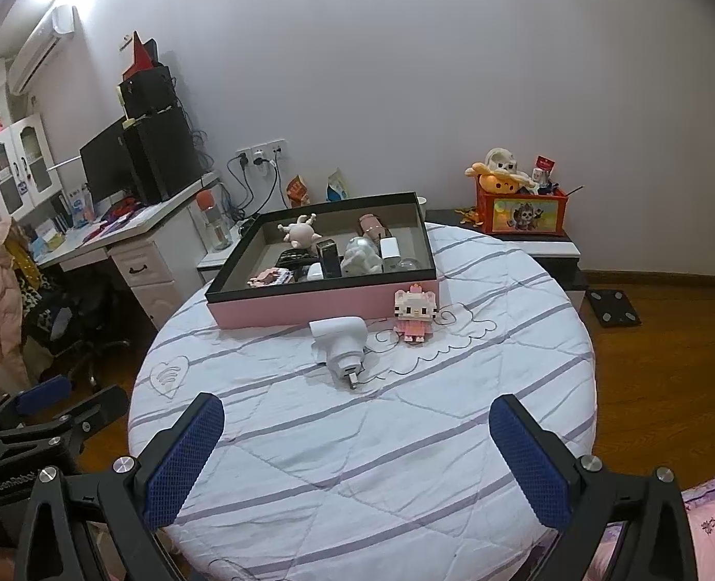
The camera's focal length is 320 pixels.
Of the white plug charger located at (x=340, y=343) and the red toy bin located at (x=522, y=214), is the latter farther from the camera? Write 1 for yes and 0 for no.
1
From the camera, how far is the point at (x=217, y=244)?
It's roughly 1248mm from the lens.
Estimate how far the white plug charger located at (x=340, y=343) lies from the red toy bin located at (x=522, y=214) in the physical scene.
982mm
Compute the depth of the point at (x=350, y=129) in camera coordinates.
The point at (x=350, y=129) sits about 1157mm away.
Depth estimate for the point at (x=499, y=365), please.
277mm.
